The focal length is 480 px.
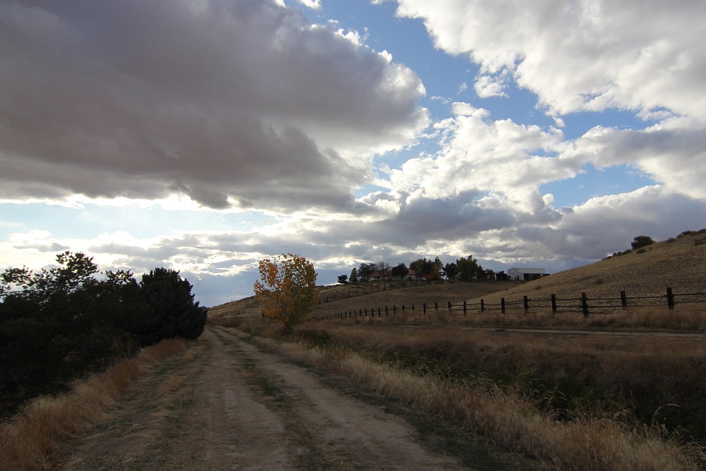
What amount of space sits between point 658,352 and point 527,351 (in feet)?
13.6

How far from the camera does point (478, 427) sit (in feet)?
28.4

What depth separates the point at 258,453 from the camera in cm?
784

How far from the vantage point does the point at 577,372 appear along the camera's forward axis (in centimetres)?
1334

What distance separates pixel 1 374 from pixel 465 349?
626 inches

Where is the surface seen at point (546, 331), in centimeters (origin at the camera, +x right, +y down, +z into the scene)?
(917, 454, 2209)

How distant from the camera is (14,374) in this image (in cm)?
1689

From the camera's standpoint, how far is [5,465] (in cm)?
683

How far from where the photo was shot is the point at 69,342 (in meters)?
18.3

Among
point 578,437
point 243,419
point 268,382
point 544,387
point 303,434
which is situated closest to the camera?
point 578,437

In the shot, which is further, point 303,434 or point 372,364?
point 372,364

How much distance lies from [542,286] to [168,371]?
127 ft

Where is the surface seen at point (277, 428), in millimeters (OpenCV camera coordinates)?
(-1428, 3727, 9568)

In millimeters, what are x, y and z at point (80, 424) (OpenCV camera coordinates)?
(-5566, 3871, 10508)

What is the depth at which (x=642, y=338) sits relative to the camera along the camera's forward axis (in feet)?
52.4

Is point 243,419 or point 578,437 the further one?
point 243,419

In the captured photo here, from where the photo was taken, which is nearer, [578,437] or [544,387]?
[578,437]

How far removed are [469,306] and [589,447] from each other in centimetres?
3865

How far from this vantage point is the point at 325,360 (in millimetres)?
20743

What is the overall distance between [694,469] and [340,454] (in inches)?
196

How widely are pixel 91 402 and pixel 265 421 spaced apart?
503cm

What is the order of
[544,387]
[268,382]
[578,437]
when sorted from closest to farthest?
[578,437] → [544,387] → [268,382]

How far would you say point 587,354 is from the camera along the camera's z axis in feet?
44.9
